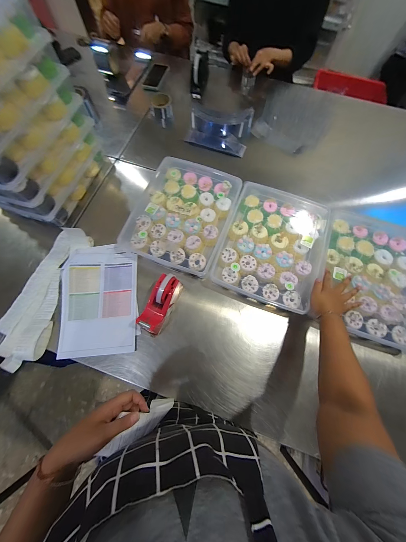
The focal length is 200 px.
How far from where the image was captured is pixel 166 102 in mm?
827

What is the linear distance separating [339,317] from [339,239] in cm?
27.6

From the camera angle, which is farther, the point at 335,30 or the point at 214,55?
the point at 214,55

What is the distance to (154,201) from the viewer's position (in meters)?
0.645

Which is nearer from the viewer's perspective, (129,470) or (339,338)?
(129,470)

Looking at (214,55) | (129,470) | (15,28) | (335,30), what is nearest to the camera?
(129,470)

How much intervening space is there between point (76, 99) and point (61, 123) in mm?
90

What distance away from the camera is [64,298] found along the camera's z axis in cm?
57.8

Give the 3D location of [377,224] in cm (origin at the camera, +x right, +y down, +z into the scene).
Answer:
(54.4, -14.4, 61.8)

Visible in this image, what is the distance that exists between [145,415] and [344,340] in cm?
41.2

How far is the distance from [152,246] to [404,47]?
212.9 cm

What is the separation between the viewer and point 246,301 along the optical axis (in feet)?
1.979

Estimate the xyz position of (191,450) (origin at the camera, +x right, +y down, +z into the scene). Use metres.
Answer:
(-0.013, 0.198, 0.219)

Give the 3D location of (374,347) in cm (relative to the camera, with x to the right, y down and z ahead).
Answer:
(49.0, 21.9, 56.7)

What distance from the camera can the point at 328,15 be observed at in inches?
46.18

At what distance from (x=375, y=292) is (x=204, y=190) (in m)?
0.596

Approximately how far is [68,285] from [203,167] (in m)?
0.576

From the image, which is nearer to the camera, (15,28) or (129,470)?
(129,470)

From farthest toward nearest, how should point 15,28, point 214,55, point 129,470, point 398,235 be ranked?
point 214,55, point 398,235, point 15,28, point 129,470

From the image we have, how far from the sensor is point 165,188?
2.141 ft

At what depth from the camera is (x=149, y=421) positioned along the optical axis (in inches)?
13.51

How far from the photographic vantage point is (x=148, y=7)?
3.252ft

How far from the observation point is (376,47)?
4.675 ft
